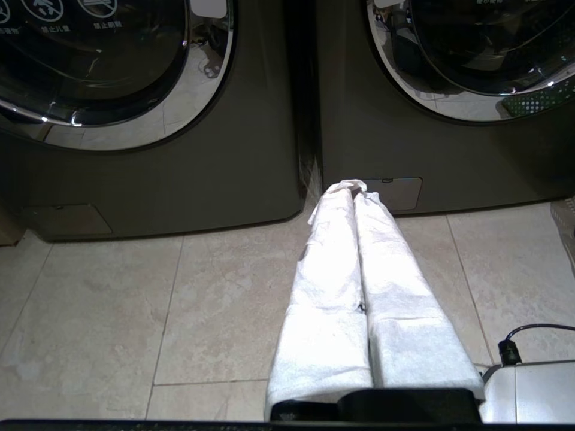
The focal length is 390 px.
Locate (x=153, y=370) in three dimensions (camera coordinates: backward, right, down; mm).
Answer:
(-809, -272, 317)

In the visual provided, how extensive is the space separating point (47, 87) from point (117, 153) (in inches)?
6.20

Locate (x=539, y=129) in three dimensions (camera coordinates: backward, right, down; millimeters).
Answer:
(-771, 525, -179)

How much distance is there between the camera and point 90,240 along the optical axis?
1.047 metres

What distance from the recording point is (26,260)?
40.74 inches

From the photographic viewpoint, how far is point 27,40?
2.104 feet

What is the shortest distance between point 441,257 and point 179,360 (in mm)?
624

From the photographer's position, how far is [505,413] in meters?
0.476

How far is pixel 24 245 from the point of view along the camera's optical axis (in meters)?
1.064

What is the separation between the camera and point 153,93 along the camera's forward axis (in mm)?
699

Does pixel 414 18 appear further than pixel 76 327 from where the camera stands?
No

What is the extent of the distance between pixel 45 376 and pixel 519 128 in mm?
1101

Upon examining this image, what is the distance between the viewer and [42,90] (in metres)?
0.701

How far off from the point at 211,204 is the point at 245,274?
18.3 centimetres

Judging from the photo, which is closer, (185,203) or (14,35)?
(14,35)

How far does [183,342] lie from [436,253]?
60.7 cm

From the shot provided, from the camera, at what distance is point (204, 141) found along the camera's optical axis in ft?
2.582

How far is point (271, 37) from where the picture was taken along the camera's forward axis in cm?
63.7

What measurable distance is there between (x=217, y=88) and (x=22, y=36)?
30.0cm

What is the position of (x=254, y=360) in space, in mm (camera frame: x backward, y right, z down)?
(-796, -67, 294)
